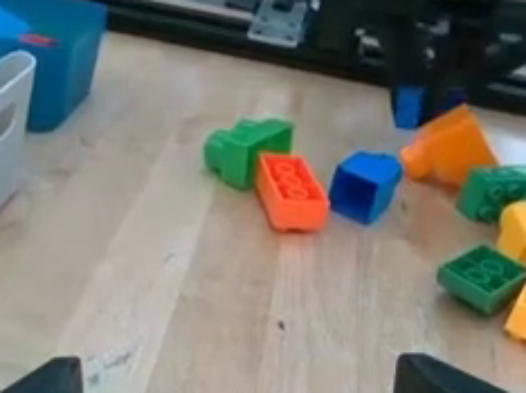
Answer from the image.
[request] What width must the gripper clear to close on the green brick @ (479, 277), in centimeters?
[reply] 3.7
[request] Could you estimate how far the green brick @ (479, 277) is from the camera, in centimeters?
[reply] 41.0
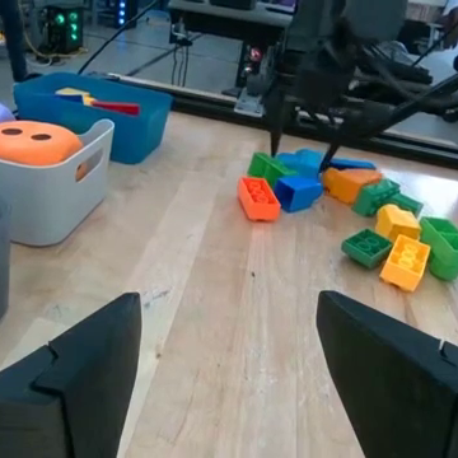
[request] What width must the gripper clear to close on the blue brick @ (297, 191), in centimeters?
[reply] 5.6
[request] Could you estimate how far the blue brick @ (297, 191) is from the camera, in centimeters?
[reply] 47.2
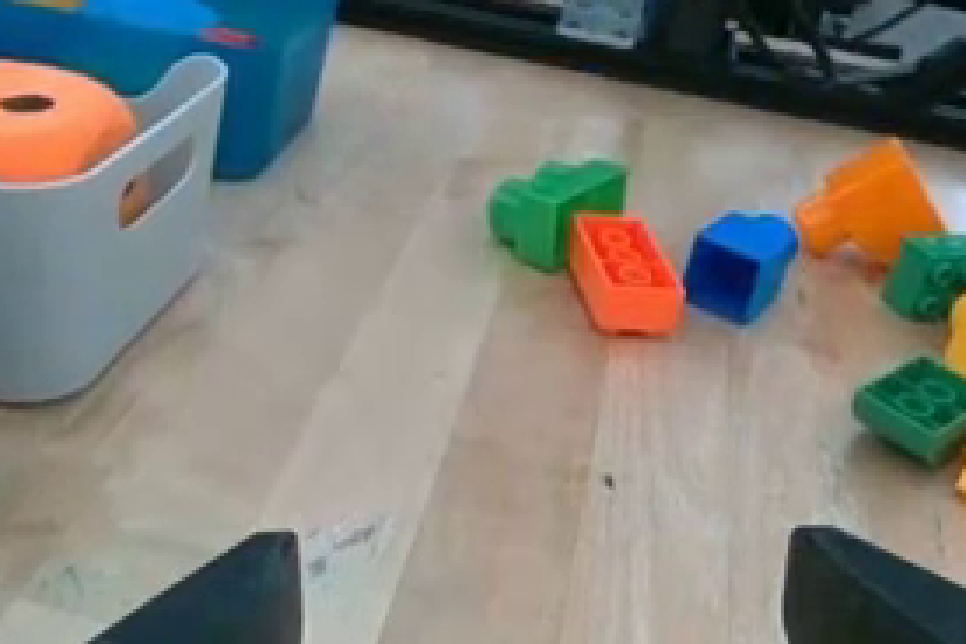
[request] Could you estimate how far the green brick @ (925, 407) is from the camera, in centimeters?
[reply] 41.0
